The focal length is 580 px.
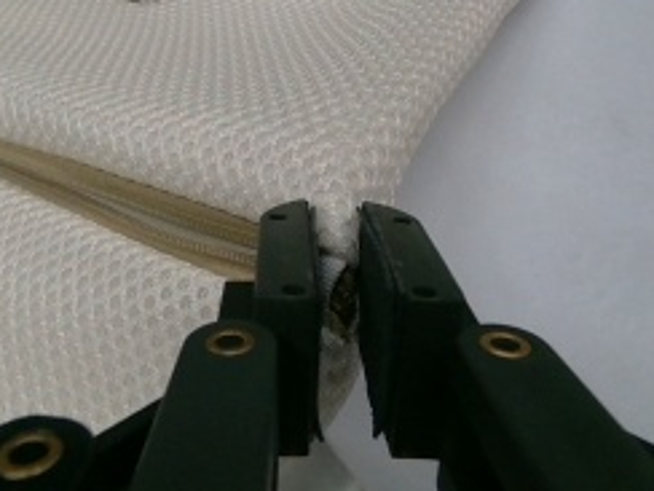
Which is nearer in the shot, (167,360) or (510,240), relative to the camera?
(167,360)

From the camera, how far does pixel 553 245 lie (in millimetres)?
162

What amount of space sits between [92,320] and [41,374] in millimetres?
14

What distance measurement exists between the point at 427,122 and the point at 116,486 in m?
0.104

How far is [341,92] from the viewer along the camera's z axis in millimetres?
134

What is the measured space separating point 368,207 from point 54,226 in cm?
7.7

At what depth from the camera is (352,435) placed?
12.2 centimetres

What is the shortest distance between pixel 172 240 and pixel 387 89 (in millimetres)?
59

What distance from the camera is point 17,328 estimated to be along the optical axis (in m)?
0.114

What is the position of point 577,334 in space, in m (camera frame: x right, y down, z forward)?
(0.061, 0.022, 0.148)

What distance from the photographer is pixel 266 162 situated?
0.366 ft

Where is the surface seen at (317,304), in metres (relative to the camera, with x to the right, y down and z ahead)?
(-0.001, 0.008, 0.076)

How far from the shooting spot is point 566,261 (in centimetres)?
15.9

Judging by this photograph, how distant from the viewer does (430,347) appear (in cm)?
7.6

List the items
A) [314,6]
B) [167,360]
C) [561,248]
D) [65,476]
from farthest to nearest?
[314,6], [561,248], [167,360], [65,476]

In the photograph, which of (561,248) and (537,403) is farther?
(561,248)

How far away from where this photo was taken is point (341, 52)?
16.5 centimetres

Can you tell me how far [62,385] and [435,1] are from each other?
0.503 feet

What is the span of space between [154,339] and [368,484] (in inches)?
1.98

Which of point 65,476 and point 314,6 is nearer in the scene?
point 65,476

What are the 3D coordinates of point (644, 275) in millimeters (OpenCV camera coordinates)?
(82, 7, 157)

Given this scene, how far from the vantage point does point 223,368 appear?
2.57 inches

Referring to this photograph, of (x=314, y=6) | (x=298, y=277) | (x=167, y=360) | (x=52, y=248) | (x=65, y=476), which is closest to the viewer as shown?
(x=65, y=476)
